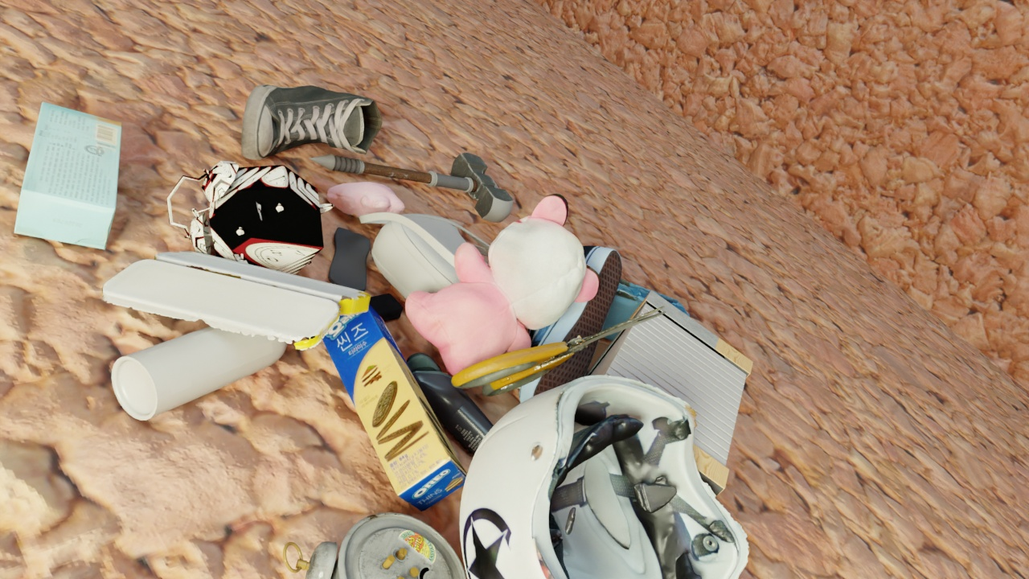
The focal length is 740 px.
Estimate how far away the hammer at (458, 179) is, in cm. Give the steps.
Opposite edges: (314, 157), (505, 218)
True size across the line of sight ≈ 30.5 cm
Apparent size = √((505 - 314)² + (218 - 157)²) = 201 px
Depth = focal length · true size / apparent size = 740 · 30.5 / 201 = 112.3 cm
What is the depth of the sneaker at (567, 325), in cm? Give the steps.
Opposite edges: (598, 246), (548, 389)
True size across the line of sight ≈ 18.5 cm
Apparent size = √((598 - 548)² + (389 - 246)²) = 151 px
Depth = focal length · true size / apparent size = 740 · 18.5 / 151 = 90.7 cm
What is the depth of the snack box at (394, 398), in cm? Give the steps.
Opposite edges: (342, 317), (438, 502)
True size across the line of sight ≈ 19.2 cm
Apparent size = √((438 - 342)² + (502 - 317)²) = 208 px
Depth = focal length · true size / apparent size = 740 · 19.2 / 208 = 68.3 cm
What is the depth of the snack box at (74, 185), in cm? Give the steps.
Opposite edges: (86, 113), (60, 242)
True size across the line of sight ≈ 12.9 cm
Apparent size = √((86 - 60)² + (242 - 113)²) = 132 px
Depth = focal length · true size / apparent size = 740 · 12.9 / 132 = 72.3 cm
